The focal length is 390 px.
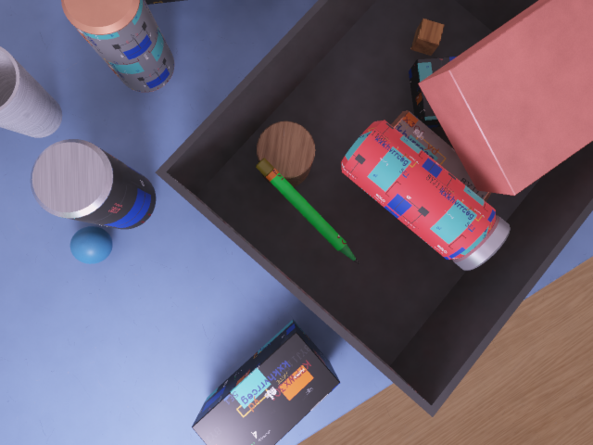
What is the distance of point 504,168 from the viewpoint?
1.063 feet

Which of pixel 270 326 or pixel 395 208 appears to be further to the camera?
pixel 270 326

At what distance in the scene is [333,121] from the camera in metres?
0.451

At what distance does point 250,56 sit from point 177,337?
334 mm

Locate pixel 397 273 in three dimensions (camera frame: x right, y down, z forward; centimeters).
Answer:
(11.4, 5.8, 43.7)

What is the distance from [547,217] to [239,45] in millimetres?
381

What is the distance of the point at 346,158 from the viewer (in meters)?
0.352

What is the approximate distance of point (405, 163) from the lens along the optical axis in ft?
1.099

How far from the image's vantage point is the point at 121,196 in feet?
1.119

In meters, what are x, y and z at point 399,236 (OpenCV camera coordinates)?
(0.118, 0.016, 0.442)

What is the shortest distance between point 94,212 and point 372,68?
0.342 meters

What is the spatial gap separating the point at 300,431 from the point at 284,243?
204 mm

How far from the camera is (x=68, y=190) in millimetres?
312

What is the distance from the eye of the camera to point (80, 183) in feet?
1.026

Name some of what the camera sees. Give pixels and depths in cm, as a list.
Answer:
- ball [91,245]: 39.0 cm
- cylinder [287,150]: 38.8 cm
- cube [427,37]: 44.0 cm
- box [268,392]: 34.7 cm

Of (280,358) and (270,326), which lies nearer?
(280,358)

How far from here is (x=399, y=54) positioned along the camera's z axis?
0.464 meters

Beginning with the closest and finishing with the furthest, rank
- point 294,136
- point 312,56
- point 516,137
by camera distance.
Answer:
point 516,137
point 294,136
point 312,56
